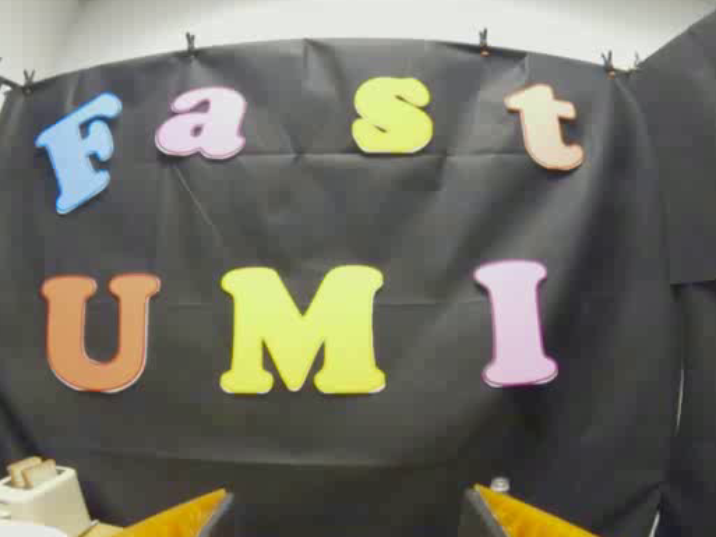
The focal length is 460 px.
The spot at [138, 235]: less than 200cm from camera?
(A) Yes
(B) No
A
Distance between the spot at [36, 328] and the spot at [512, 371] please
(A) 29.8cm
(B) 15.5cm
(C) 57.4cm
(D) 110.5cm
D
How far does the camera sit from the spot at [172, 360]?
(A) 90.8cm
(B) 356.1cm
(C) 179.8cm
A
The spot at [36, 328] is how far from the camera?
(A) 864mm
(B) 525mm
A
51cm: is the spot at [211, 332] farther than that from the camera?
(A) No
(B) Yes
B
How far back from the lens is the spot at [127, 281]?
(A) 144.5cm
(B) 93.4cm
B
